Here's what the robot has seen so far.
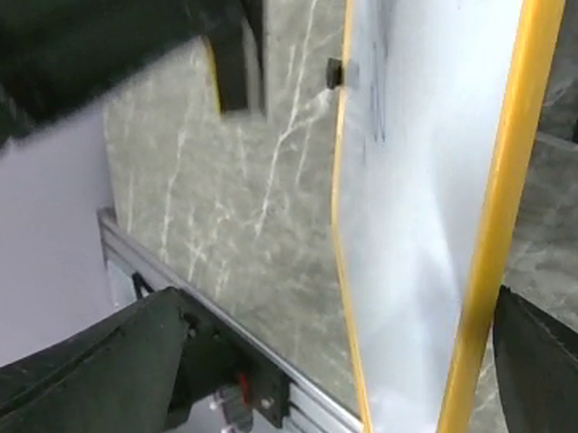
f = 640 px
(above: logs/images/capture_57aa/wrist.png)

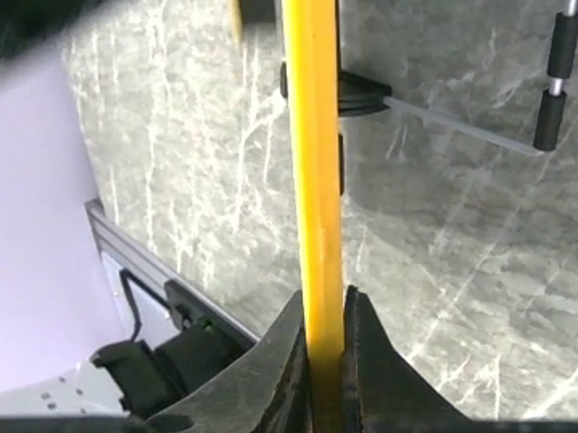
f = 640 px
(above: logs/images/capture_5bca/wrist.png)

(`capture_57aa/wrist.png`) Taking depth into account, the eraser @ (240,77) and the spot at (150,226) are 55.5 cm apart.
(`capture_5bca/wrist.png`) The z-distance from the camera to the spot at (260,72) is 44.1 cm.
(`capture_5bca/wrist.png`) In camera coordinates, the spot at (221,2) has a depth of 44.2 cm.
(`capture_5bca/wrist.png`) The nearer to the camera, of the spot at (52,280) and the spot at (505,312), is the spot at (505,312).
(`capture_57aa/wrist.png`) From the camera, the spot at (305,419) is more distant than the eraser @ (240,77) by 37.9 cm.
